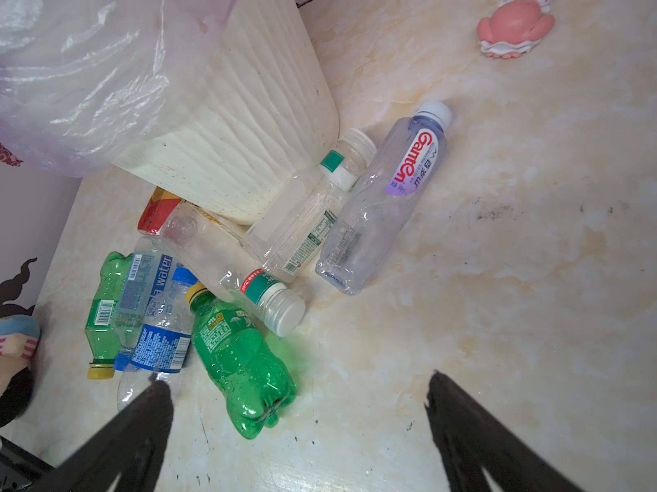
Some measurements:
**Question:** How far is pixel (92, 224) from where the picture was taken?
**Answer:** 551 millimetres

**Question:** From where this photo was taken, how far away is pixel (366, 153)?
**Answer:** 287 millimetres

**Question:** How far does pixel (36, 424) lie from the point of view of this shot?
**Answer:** 421 millimetres

